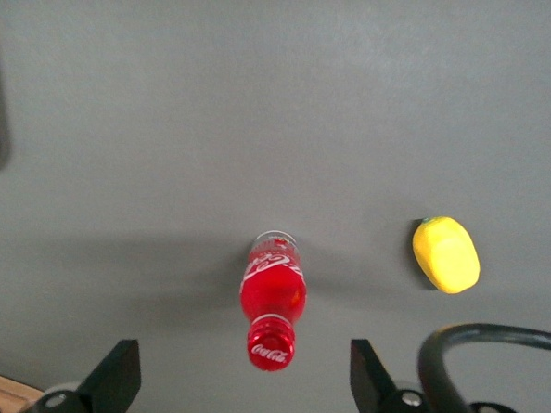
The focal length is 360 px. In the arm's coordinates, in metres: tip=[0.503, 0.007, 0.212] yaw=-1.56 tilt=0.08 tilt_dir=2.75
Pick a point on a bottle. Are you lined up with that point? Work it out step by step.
Bottle: at (274, 287)
Spot straight below the gripper: (253, 273)
Error right in the picture ≈ 0.014 m
Error up in the picture ≈ -0.003 m
Picture right, in the arm's axes = (cos(yaw), sin(yaw)) = (cos(-1.56), sin(-1.56)) = (0.011, -1.000)
Picture up, in the arm's axes = (-sin(yaw), cos(yaw)) = (1.000, 0.011)
Move = error right × picture right + error up × picture up = 0.014 × (0.011, -1.000) + (-0.003) × (1.000, 0.011) = (-0.003, -0.014) m
New position = tip + move = (0.503, 0.007) + (-0.003, -0.014) = (0.500, -0.007) m
Length of the move = √((-0.003)² + (-0.014)²) = 0.014 m
Lined up (within 0.02 m)? 0.014 < 0.02, so yes
